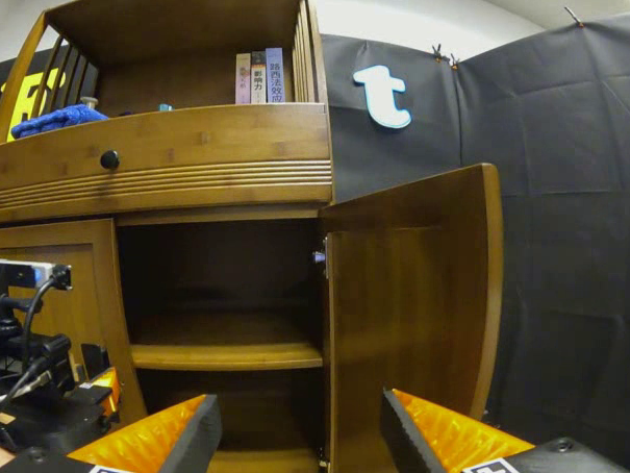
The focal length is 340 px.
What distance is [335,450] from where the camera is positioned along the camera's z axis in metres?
0.40

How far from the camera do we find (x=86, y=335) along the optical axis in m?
0.36

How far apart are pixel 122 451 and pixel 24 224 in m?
0.46

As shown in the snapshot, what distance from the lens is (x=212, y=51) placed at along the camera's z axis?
0.73 metres

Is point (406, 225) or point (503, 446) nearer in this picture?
point (503, 446)

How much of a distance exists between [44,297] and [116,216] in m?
0.18

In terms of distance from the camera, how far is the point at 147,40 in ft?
2.01

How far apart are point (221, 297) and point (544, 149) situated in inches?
40.42

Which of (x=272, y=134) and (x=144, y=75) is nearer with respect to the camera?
(x=272, y=134)

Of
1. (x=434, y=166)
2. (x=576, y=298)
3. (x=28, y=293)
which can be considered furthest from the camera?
(x=434, y=166)

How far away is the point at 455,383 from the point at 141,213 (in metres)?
0.40

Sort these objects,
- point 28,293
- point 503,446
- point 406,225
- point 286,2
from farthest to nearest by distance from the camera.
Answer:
point 286,2
point 28,293
point 406,225
point 503,446

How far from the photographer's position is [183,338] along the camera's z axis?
504 mm

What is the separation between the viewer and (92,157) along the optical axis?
14.26 inches

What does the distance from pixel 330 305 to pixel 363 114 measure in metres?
0.82

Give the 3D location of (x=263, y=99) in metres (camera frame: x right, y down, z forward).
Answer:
(-0.098, -0.312, 0.610)

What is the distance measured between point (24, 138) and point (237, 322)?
541mm

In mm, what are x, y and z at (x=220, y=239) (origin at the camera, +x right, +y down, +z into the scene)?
(-226, 6, 773)

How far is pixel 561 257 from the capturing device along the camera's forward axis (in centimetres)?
75.5

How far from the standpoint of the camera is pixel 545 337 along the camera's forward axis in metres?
0.78

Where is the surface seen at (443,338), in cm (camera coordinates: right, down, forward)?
(7.7, 6.8, 18.0)

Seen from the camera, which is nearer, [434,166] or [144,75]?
[144,75]

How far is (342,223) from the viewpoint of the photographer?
346 mm
